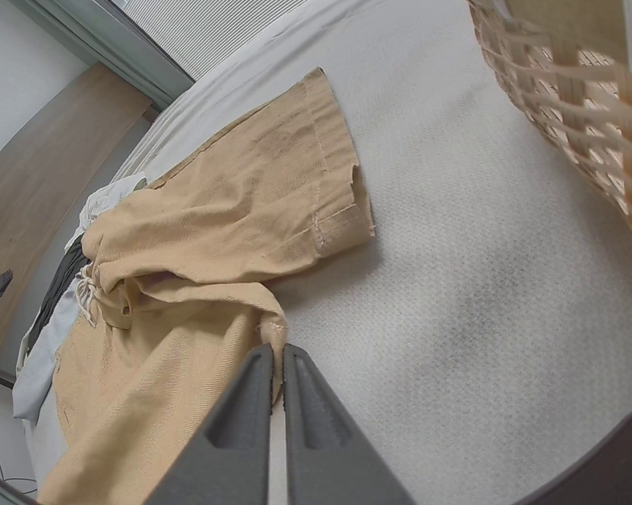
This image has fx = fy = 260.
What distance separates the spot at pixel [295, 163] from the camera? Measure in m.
0.175 metres
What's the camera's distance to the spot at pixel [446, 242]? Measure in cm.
9.6 centimetres
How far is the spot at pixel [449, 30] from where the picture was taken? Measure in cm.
15.4 centimetres
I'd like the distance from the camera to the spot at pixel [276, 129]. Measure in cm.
20.5 centimetres
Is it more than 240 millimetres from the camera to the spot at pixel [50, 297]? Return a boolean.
true
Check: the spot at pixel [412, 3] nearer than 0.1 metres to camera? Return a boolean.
false
